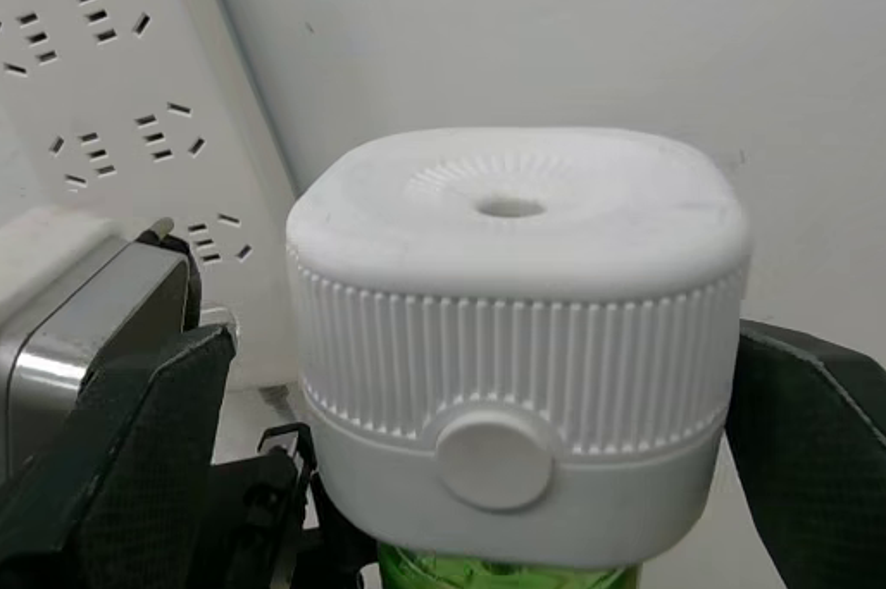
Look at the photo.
<question>Teleop here, how wide is the ribbed white mosquito repellent heater seen at (x=514, y=326) so I can set the jaws, in centimeters? A rough figure will do. Return JSON.</question>
<answer>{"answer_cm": 5}</answer>
<question>I'd like the distance from the camera to the ribbed white mosquito repellent heater seen at (x=514, y=326). I need it in centimeters. A rough figure will do. Return JSON.</question>
<answer>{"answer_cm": 7}</answer>
